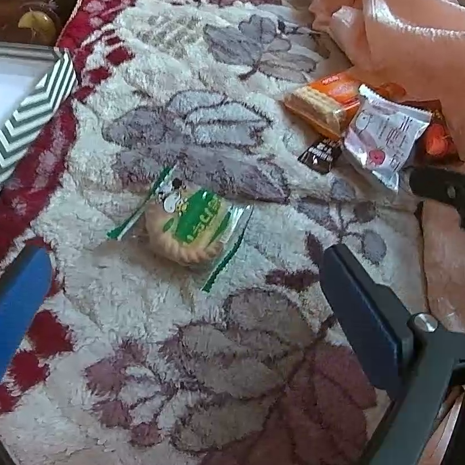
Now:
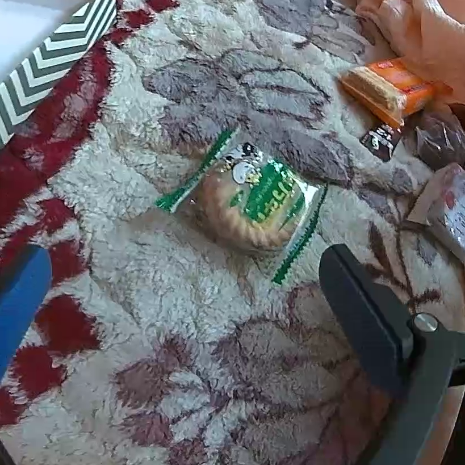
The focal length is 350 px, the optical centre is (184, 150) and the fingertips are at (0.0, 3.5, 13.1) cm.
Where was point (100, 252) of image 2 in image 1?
[70, 276]
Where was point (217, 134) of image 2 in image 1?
[159, 172]
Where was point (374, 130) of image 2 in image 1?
[314, 146]
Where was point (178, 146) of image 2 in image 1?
[128, 186]
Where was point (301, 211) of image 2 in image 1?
[227, 230]
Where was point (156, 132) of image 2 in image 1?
[109, 176]
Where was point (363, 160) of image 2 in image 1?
[298, 177]
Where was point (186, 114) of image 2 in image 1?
[133, 158]
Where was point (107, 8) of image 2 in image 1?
[65, 75]
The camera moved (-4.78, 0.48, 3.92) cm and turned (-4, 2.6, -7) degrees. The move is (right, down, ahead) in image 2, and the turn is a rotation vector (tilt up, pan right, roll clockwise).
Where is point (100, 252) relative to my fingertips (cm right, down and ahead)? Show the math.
Same point in image 1: (70, 276)
Lens distortion: too large to triangulate
Depth ≈ 16.5 cm
Right of the camera ≈ -4.2 cm
Down from the camera ≈ 5.1 cm
Offset = (right, down, depth) - fingertips = (-4.2, 5.1, 16.5) - (0.0, 3.5, 13.1) = (-4.2, 1.6, 3.4) cm
Between the fingers? no
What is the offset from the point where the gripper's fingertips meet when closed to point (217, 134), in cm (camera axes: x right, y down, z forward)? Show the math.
Same point in image 1: (159, 172)
Lens distortion: small
With the camera's turn undone = (159, 172) rotated by (4, -2.6, 7) degrees = (142, 143)
Disparity in x = 142 - 217 = -75 px
Pixels from centre = 142 - 184 = -42 px
Depth = (focal length × move right - pixels from centre × move ahead) / disparity = (350 × (-4.78) - (-42) × 3.92) / (-75) = (-1673 - (-164.64)) / (-75) = -1508.36 / (-75) = 20.1 cm
Right of the camera = (x - centre x) × depth / focal length = (217 - 184) × 20.1 / 350 = 1.9 cm
Down from the camera = (y - centre y) × depth / focal length = (134 - 150) × 20.1 / 350 = -0.9 cm
Offset = (right, down, depth) - fingertips = (1.9, -0.9, 20.1) - (0.0, 3.5, 13.1) = (1.9, -4.4, 7.0) cm
Between the fingers? no
